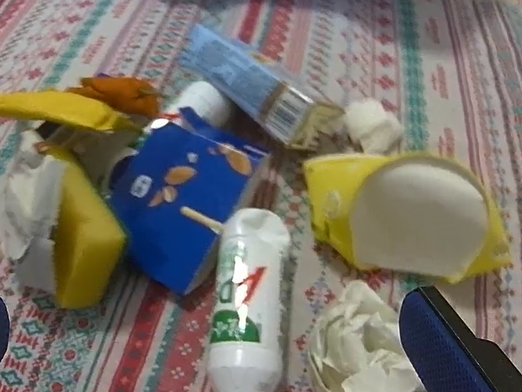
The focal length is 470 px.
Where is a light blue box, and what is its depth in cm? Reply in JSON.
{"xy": [250, 82], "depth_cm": 29.8}
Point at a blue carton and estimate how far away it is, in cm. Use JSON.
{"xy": [181, 207], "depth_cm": 27.1}
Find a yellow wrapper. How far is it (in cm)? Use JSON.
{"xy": [50, 107], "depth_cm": 28.0}
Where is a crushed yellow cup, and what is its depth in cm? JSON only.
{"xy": [406, 219], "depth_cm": 22.6}
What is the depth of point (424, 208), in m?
0.219
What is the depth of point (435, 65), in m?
0.359
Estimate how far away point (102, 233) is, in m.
0.233
